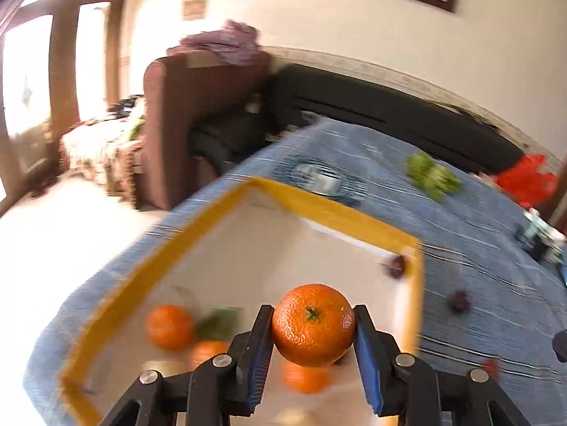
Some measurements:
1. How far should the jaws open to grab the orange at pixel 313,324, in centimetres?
about 3.4 centimetres
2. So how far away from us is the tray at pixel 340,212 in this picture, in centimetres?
about 29.7 centimetres
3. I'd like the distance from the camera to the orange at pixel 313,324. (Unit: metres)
about 0.097 metres
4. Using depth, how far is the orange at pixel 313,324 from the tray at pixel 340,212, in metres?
about 0.215 metres
